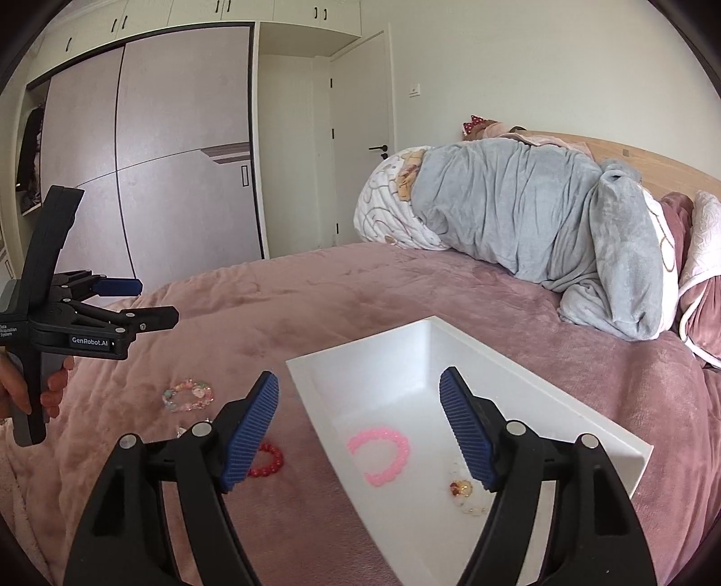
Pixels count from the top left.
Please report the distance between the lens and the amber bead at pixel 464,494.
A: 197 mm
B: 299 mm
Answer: A
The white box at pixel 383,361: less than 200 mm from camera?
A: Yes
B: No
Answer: B
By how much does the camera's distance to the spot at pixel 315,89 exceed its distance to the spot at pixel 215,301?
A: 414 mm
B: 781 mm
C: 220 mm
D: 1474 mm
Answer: D
